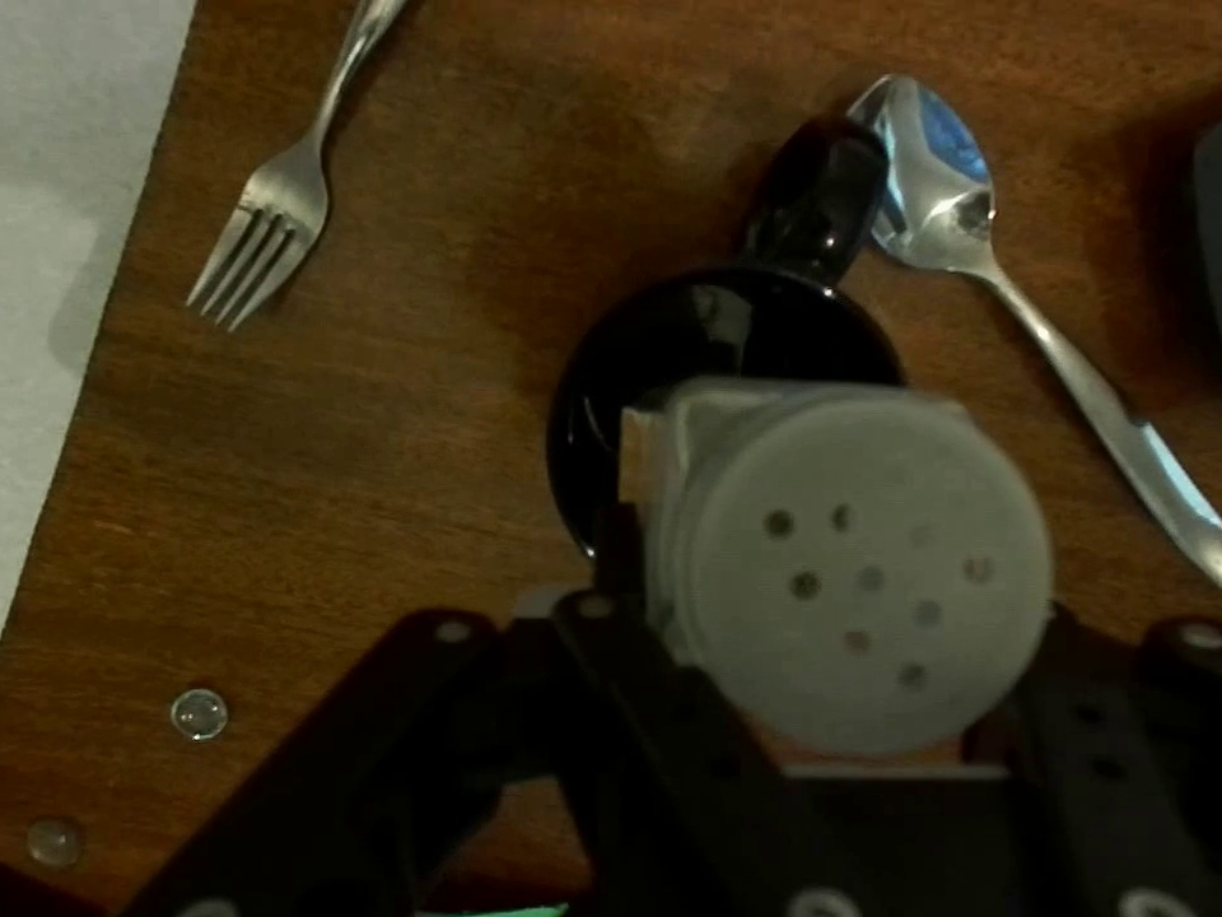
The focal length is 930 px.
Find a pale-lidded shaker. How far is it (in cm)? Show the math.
Position in the image: (866, 568)
Edges: (644, 571), (1053, 571)
Size in pixels = 1053 - 644 = 409 px
True size ≈ 5.2 cm
Distance from the camera = focal length · true size / size in pixels = 930 · 5.2 / 409 = 11.8 cm
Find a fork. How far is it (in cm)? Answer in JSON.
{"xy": [287, 204], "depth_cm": 27.9}
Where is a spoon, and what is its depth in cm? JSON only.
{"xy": [936, 167], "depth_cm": 26.6}
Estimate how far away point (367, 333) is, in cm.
29.2
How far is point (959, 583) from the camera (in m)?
0.119
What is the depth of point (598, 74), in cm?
27.4
